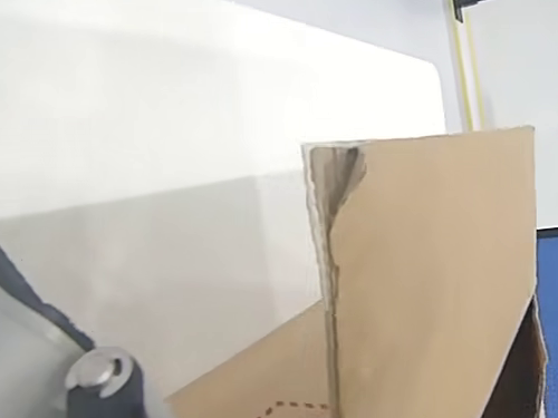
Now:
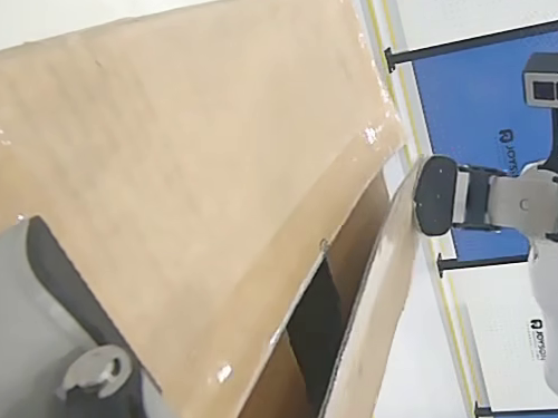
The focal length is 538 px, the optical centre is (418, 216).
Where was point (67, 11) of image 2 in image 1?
[302, 299]
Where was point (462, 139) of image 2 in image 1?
[556, 320]
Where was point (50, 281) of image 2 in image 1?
on the gripper
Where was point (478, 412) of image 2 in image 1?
out of view
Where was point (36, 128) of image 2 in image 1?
out of view
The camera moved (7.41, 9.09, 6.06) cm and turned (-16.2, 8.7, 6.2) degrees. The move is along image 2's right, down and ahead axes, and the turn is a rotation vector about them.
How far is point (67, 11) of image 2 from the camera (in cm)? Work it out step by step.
Same point in image 1: (302, 299)
Lens distortion: too large to triangulate
Depth ≈ 32.7 cm
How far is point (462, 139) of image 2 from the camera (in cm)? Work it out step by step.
Same point in image 1: (556, 320)
Lens distortion: small
With the camera's turn undone = (556, 320) rotated by (16.2, -8.7, -6.2) degrees = (472, 155)
Shift in y = 155 − 139 = 16 px
Pixels from centre = 155 − 216 = -61 px
Depth = (focal length × move down − pixels from centre × move ahead) / shift = (538 × 9.09 − (-61) × 6.06) / 16 = (4890.42 − (-369.66)) / 16 = 5260.08 / 16 = 328.8 cm
